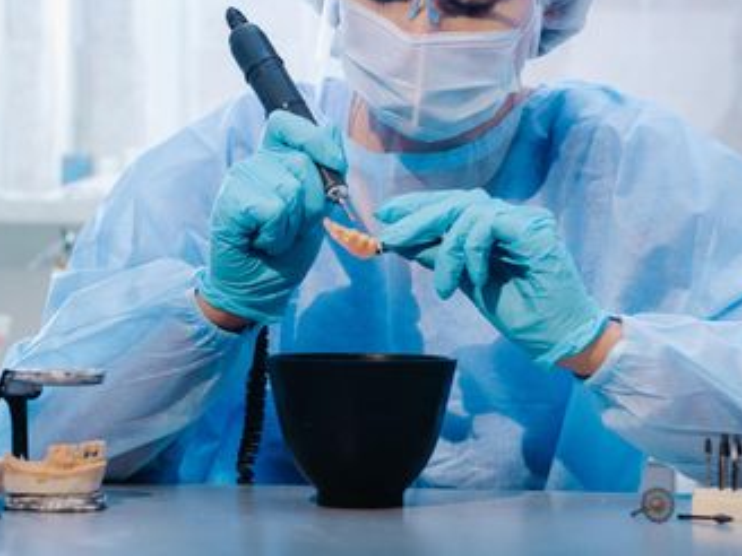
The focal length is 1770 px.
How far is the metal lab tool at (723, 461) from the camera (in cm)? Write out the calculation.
Edges: (725, 433), (722, 488)
Real size parallel to the image plane ≈ 3.6 cm
Apparent size = sqrt((725 - 722)^2 + (488 - 433)^2) = 55 px
Distance = focal length * real size / apparent size = 1770 * 3.6 / 55 = 115.9 cm
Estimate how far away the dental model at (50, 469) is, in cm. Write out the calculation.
Edges: (3, 471), (107, 464)
Real size parallel to the image plane ≈ 6.7 cm
Apparent size = sqrt((107 - 3)^2 + (471 - 464)^2) = 104 px
Distance = focal length * real size / apparent size = 1770 * 6.7 / 104 = 114.0 cm
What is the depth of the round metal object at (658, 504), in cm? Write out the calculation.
Edges: (638, 505), (676, 505)
Real size parallel to the image plane ≈ 2.4 cm
Apparent size = 676 - 638 = 38 px
Distance = focal length * real size / apparent size = 1770 * 2.4 / 38 = 111.8 cm
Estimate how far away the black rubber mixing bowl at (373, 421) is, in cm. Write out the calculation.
Edges: (267, 372), (455, 372)
Real size parallel to the image plane ≈ 12.3 cm
Apparent size = 455 - 267 = 188 px
Distance = focal length * real size / apparent size = 1770 * 12.3 / 188 = 115.8 cm
